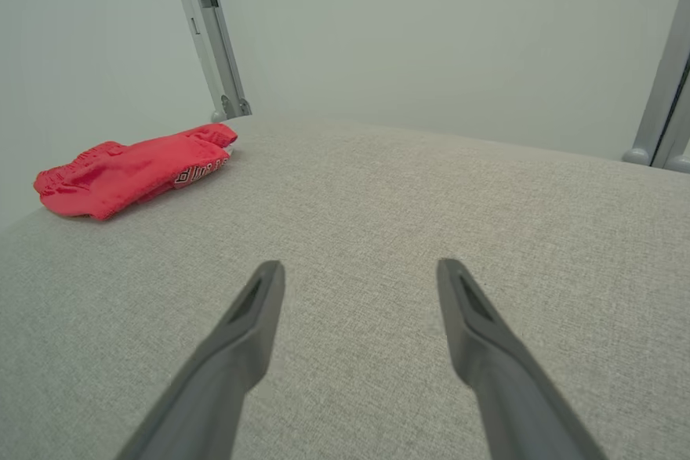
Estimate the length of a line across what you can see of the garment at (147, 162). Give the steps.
Real size ≈ 22.7 cm
Edge pixels: (45, 205), (230, 128)
Apparent size = √((230 - 45)² + (205 - 128)²) = 200 px
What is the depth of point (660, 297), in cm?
22.3
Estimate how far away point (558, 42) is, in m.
0.628
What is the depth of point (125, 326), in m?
0.271
